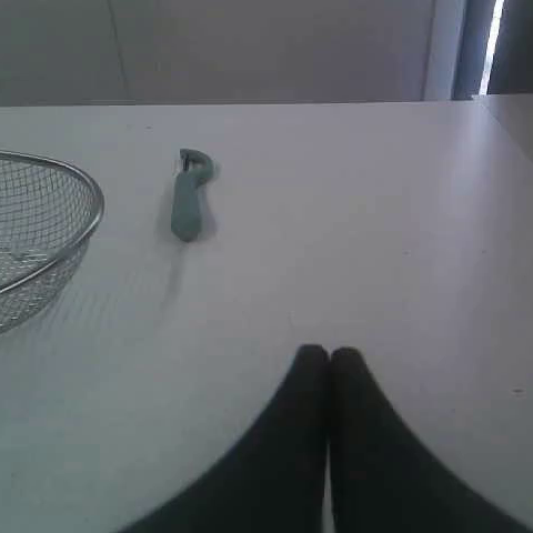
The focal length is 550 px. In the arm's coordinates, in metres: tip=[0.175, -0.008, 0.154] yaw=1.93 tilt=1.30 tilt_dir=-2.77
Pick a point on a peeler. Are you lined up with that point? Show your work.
Peeler: pixel (188, 197)
Where the gripper would land if lowered vertically: below the picture
Gap right in the picture ≈ -0.127 m
Gap up in the picture ≈ 0.342 m
Picture right, in the arm's axes = (cos(yaw), sin(yaw)) = (cos(1.93), sin(1.93)) = (-0.352, 0.936)
Picture up, in the arm's axes = (-sin(yaw), cos(yaw)) = (-0.936, -0.352)
Move = gap right × picture right + gap up × picture up = -0.127 × (-0.352, 0.936) + 0.342 × (-0.936, -0.352) = (-0.275, -0.239) m
New position = tip + move = (0.175, -0.008) + (-0.275, -0.239) = (-0.100, -0.247) m
Distance to move = √((-0.275)² + (-0.239)²) = 0.364 m
Lined up (within 0.02 m)? 0.364 ≥ 0.02, so no
